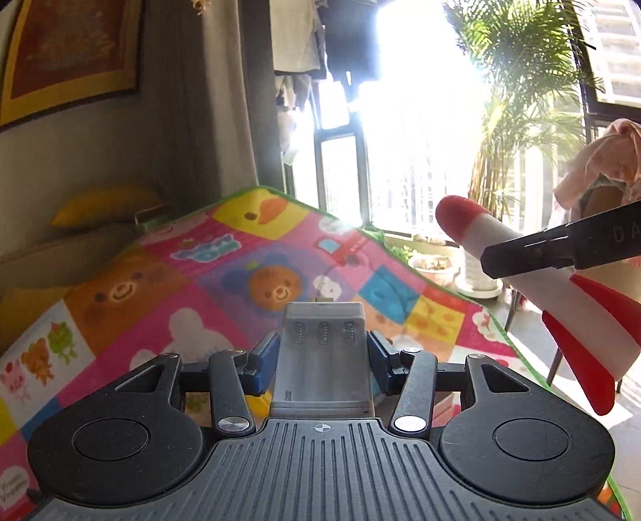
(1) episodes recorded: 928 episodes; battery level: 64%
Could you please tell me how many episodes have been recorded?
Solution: So far, 928 episodes have been recorded.
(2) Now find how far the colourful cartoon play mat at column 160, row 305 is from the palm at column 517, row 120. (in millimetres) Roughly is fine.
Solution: About 1798 mm, straight-line.
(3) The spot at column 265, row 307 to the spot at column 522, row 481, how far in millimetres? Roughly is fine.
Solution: I get 425 mm.
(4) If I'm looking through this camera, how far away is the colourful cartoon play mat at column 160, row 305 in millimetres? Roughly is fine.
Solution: I'd say 390 mm.
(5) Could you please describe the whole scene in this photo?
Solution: A black gripper holding a clear or pale rectangular piece at its centre is seen in a bright room, in front of a colourful mat covered in cartoon animals. To the right, a toy-like rocket in red and white sits beside a black bar, with a leafy potted plant and large sunlit windows behind. A framed picture hangs on the wall at the left, above some yellow cushions.
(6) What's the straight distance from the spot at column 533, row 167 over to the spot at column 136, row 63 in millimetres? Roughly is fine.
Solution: Roughly 2027 mm.
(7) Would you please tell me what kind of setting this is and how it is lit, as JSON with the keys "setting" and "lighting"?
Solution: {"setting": "indoor room in a home", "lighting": "bright daylight through large windows"}
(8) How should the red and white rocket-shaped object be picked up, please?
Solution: Please grip it gently around the middle of its white body, keeping clear of the red fins.
